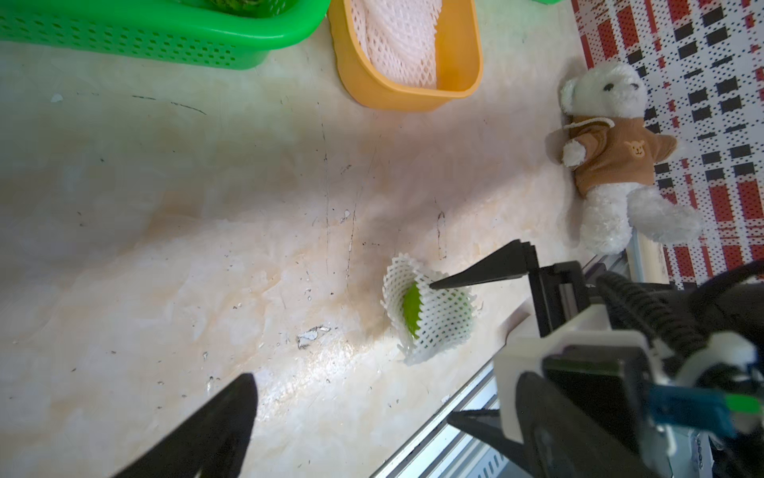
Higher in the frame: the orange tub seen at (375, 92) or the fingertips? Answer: the orange tub seen at (375, 92)
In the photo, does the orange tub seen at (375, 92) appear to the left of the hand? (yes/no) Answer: yes
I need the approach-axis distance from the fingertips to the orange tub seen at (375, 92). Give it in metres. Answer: 0.233m
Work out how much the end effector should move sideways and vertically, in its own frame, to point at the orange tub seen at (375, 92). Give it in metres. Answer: left 0.010m; up 0.087m
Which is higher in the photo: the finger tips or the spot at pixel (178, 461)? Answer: the finger tips
